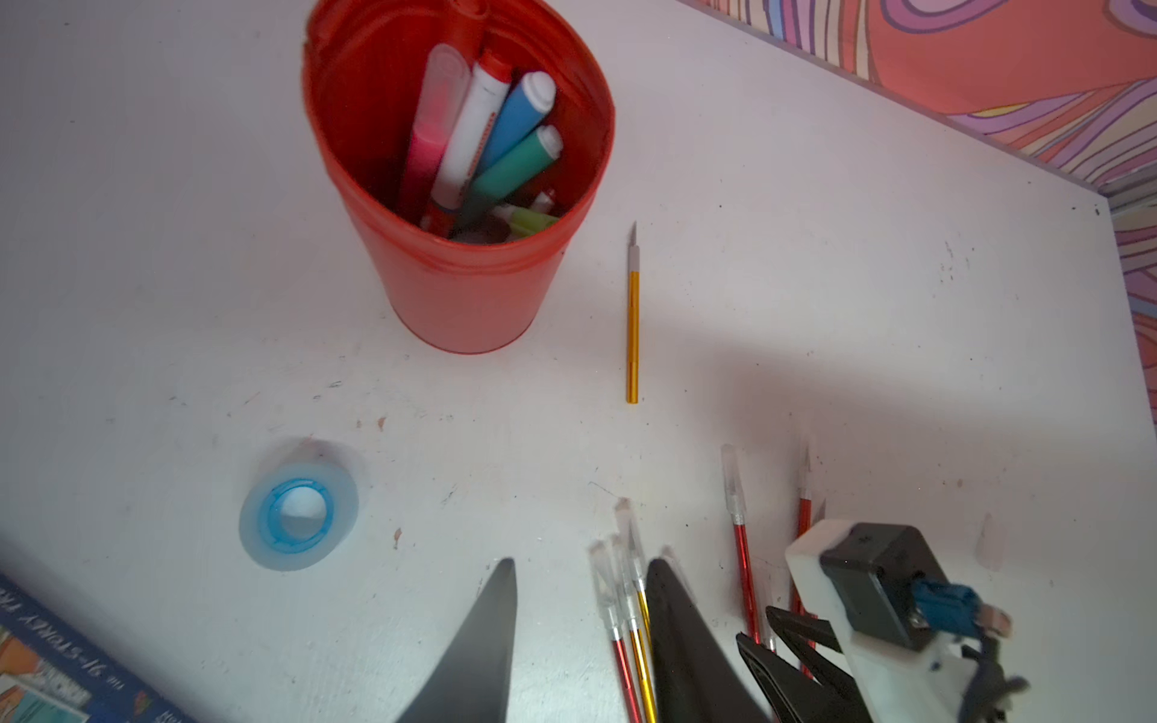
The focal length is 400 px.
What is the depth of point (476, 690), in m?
0.061
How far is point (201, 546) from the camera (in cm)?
20.9
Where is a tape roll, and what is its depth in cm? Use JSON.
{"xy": [291, 531], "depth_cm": 22.0}
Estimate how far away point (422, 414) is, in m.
0.251
